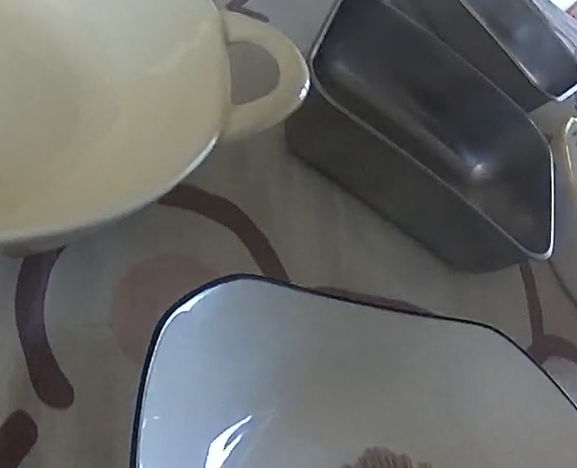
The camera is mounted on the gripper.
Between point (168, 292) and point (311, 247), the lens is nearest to point (168, 292).
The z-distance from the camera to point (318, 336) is 20.1 cm.
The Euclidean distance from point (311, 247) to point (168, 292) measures 7.0 cm.
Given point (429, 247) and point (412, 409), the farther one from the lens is point (429, 247).
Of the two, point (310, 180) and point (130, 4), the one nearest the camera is point (130, 4).
